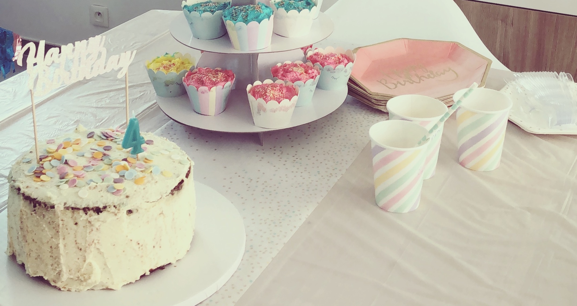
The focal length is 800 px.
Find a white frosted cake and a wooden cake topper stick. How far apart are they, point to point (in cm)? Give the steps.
White frosted cake: pixel (100, 209), depth ≈ 79.3 cm
Wooden cake topper stick: pixel (34, 126), depth ≈ 81.3 cm
Difference across the image ≈ 11.0 cm
Depth difference = 81.3 − 79.3 = 2.0 cm
Total distance = √(difference across the image² + depth difference²) = √(11.0² + 2.0²) = 11.2 cm
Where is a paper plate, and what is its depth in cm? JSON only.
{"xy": [416, 69], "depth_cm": 128.1}
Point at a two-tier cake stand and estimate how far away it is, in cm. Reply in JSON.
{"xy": [248, 76], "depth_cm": 113.8}
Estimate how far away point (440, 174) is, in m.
1.040
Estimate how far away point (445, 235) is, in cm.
92.5
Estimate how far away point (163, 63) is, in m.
1.119
